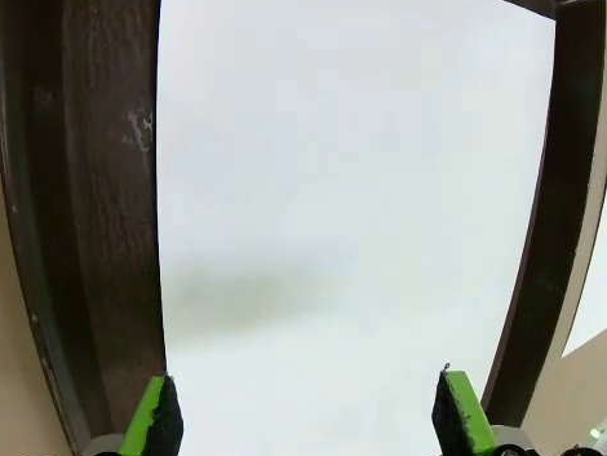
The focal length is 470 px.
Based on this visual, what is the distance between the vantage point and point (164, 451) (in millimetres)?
113

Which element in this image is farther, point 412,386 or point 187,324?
point 412,386

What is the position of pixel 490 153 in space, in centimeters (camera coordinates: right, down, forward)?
(9.6, -3.9, 22.6)

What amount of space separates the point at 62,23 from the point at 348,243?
140 mm

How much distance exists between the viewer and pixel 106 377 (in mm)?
166

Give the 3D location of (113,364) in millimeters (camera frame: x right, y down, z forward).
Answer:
(-74, 53, 166)

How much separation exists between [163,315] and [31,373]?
0.060 meters

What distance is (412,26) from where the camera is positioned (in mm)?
180

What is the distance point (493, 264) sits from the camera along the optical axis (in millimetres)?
258

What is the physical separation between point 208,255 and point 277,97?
0.204 feet

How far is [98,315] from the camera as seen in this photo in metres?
0.158

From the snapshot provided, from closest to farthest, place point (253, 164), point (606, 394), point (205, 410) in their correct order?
point (253, 164)
point (205, 410)
point (606, 394)

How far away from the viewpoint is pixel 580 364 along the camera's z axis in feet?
1.345

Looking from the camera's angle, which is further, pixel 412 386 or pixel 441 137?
pixel 412 386

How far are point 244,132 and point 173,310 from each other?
7.1 centimetres

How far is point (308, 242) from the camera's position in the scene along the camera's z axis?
189 millimetres

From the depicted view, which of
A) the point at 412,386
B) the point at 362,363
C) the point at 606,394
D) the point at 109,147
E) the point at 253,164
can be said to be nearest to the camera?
the point at 109,147

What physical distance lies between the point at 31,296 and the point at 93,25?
0.086 meters

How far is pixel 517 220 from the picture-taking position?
10.07 inches

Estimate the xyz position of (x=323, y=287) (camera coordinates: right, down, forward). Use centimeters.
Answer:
(0.9, 2.6, 20.1)

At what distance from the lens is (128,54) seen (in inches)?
5.34

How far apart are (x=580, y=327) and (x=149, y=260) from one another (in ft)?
1.264
